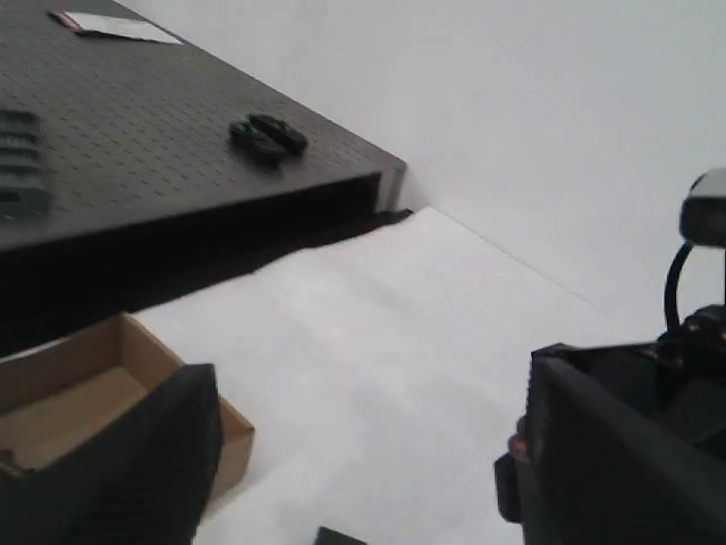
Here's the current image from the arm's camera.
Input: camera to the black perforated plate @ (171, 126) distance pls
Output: 0.757 meters.
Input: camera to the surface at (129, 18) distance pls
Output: 1.183 meters.
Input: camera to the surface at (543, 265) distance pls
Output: 0.794 meters.
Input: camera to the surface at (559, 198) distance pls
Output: 0.754 meters.
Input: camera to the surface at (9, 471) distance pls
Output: 0.343 meters.
